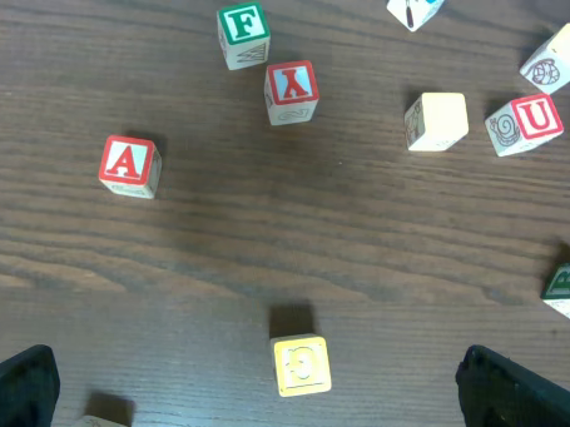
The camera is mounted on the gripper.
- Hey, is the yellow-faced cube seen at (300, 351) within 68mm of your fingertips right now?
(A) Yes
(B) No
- B
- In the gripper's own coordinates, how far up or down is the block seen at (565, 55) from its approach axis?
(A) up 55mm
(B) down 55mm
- A
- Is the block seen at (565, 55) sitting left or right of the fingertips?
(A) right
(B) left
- A
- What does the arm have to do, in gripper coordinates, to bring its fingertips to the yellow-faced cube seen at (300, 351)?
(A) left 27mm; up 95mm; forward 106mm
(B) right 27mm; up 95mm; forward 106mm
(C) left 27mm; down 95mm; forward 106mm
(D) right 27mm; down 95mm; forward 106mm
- D
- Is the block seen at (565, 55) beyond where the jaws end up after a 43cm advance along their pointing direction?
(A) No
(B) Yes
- A
